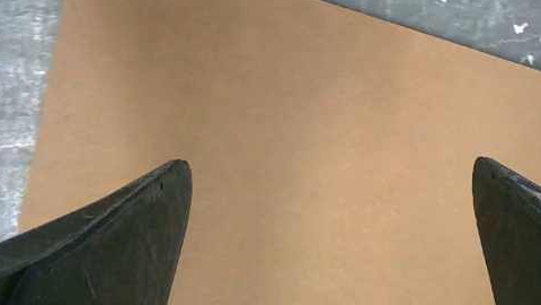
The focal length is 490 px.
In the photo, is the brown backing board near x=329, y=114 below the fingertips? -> No.
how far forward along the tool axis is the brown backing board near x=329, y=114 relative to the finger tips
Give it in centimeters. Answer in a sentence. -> For the fingertips to be even with the brown backing board near x=329, y=114, the arm must advance 9.9 cm.
